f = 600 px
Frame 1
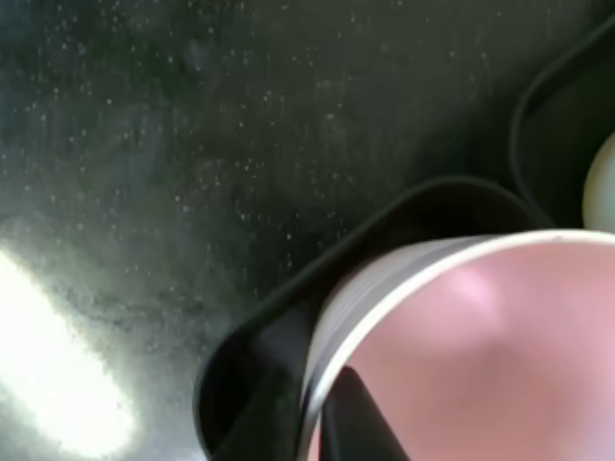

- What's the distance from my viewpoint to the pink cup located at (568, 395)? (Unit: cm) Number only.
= 12.6
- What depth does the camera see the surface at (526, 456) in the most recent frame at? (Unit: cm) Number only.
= 13.0
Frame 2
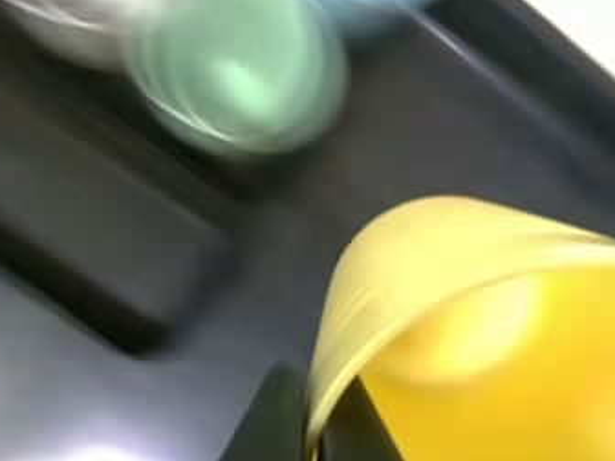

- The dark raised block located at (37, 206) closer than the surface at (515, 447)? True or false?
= false
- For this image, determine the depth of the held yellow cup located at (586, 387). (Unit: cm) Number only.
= 12.5
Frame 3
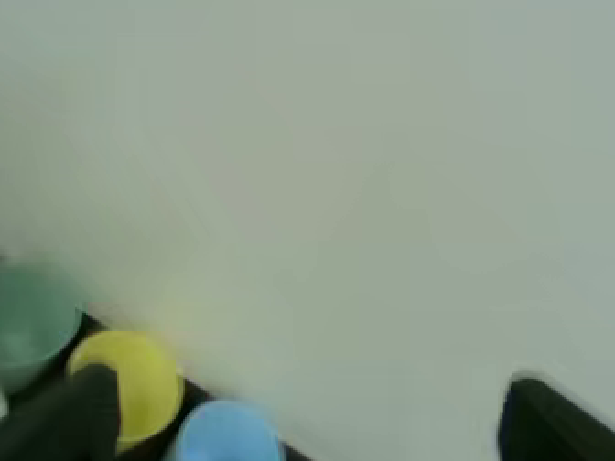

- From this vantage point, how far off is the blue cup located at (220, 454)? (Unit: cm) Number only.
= 40.1
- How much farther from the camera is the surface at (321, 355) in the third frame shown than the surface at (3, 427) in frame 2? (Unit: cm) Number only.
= 10.7
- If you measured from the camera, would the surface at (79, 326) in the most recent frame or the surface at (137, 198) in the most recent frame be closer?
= surface at (137, 198) in the most recent frame
